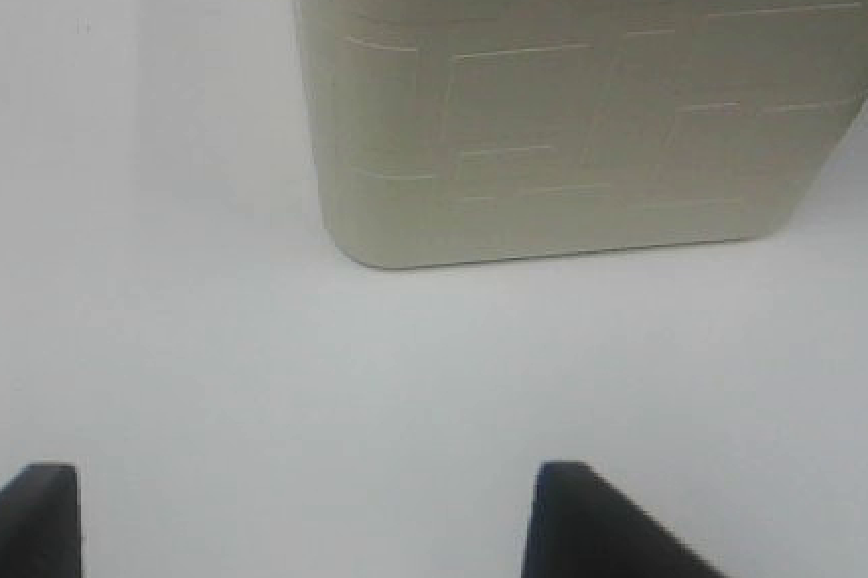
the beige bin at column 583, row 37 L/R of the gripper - right
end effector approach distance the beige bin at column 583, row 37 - 0.257 meters
